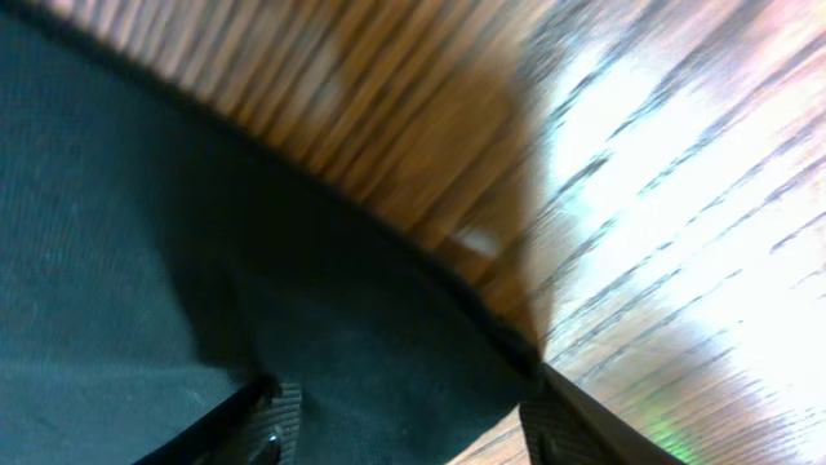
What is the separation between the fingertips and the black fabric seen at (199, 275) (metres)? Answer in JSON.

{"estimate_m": 0.050}

